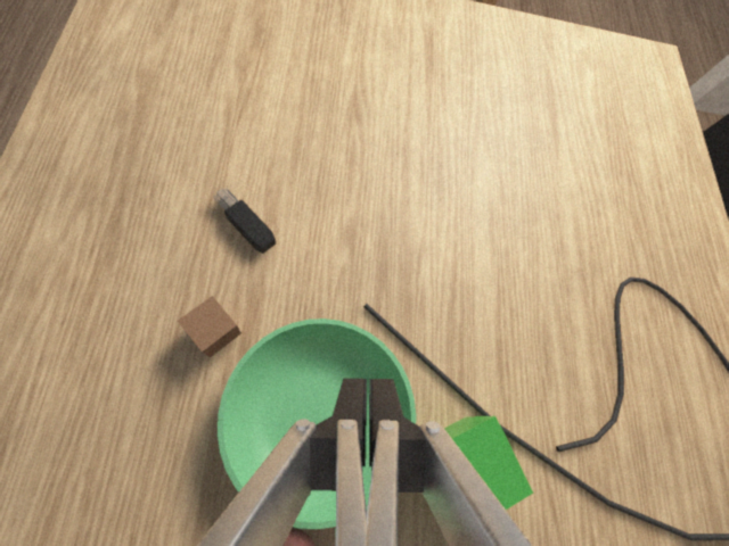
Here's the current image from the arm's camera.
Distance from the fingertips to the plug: 15.7 cm.
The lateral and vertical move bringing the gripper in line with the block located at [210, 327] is 9.3 cm left and 1.2 cm up.
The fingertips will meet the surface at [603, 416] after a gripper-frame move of 16.3 cm right, 6.4 cm down and 9.4 cm forward.
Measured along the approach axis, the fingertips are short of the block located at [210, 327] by 6.0 cm.
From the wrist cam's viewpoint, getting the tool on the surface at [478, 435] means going down.
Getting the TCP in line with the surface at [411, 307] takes 3.0 cm right and 0.9 cm up.
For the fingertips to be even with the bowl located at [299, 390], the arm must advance 6.7 cm.
